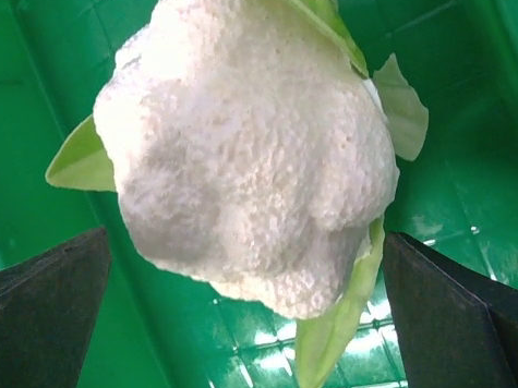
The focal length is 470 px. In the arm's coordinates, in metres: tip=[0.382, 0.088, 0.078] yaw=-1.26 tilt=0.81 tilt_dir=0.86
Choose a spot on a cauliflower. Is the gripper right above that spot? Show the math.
Cauliflower: pixel (252, 130)
Spot straight below the gripper: (246, 241)
Error right in the picture ≈ 0.014 m
Error up in the picture ≈ 0.037 m
Picture right, in the arm's axes = (cos(yaw), sin(yaw)) = (cos(-1.26), sin(-1.26)) = (0.306, -0.952)
Picture up, in the arm's axes = (-sin(yaw), cos(yaw)) = (0.952, 0.306)
Move = error right × picture right + error up × picture up = 0.014 × (0.306, -0.952) + 0.037 × (0.952, 0.306) = (0.040, -0.002) m
New position = tip + move = (0.382, 0.088) + (0.040, -0.002) = (0.422, 0.086) m
Distance to move = √(0.040² + (-0.002)²) = 0.040 m
Lined up (within 0.02 m)? 0.040 ≥ 0.02, so no
